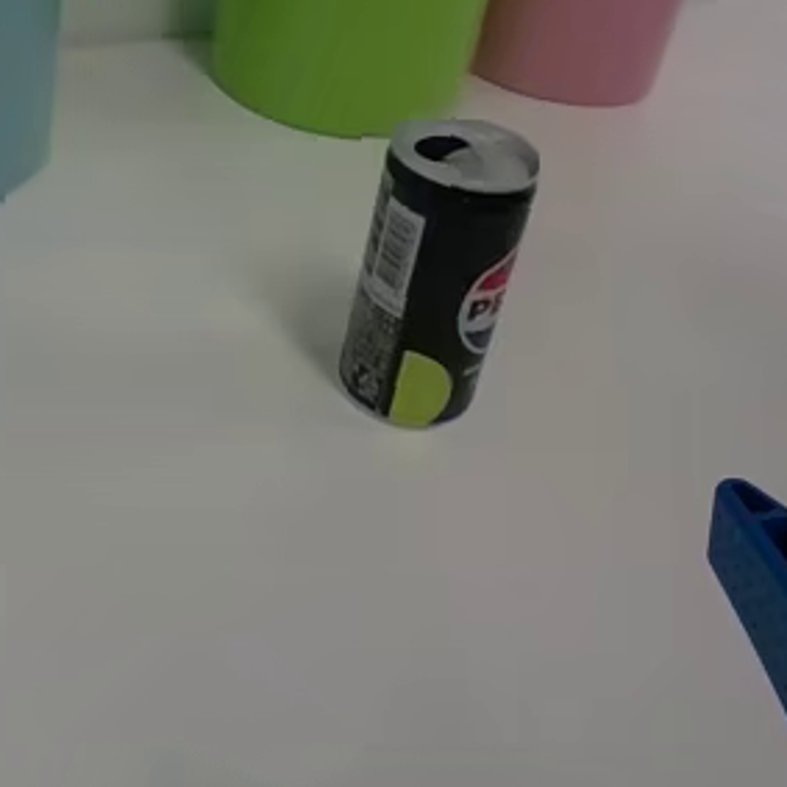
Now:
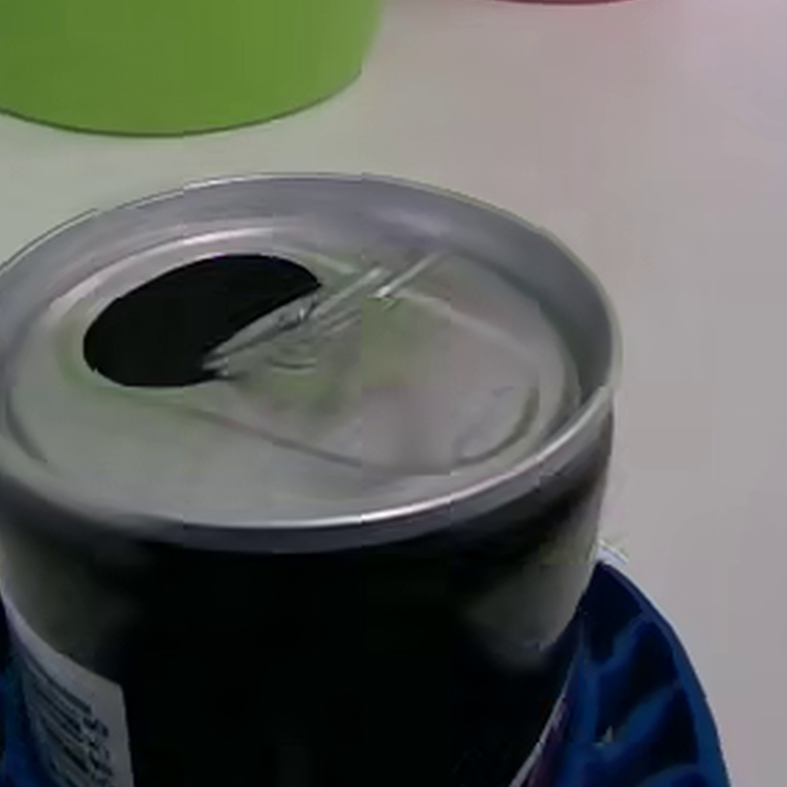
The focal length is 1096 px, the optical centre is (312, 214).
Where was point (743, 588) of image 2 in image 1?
[596, 333]
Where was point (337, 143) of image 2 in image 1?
hidden
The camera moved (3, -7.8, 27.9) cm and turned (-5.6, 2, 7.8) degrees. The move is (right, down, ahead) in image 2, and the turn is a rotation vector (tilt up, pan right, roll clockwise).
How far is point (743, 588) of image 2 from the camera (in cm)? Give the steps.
In image 1: (596, 333)
Lens distortion: small
With the camera's turn undone = (596, 333) rotated by (5.6, -2, -7.8) degrees = (561, 189)
Parallax in y = 189 - 588 = -399 px
Pixels from centre = 189 - 214 = -25 px
Depth = (focal length * move down - pixels from centre * move ahead) / parallax = (1096 * (-7.8) - (-25) * 27.9) / (-399) = (-8548.8 - (-697.5)) / (-399) = -7851.3 / (-399) = 19.7 cm
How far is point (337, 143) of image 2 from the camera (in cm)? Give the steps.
In image 1: hidden, so can't triangulate
Estimated depth ≈ 31.0 cm
